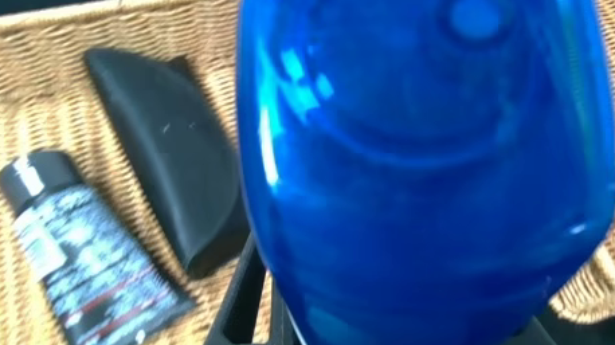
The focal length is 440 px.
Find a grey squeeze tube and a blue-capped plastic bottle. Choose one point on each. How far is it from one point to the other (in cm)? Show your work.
Grey squeeze tube: pixel (98, 270), depth ≈ 25.5 cm
Blue-capped plastic bottle: pixel (420, 183), depth ≈ 5.1 cm
Offset in the image plane ≈ 14.5 cm
Depth offset = 25.5 - 5.1 = 20.4 cm
Distance = √(offset in the image plane² + depth offset²) = √(14.5² + 20.4²) = 25.0 cm
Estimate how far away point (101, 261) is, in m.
0.256
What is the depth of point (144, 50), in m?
0.323
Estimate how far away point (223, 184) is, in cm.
27.4
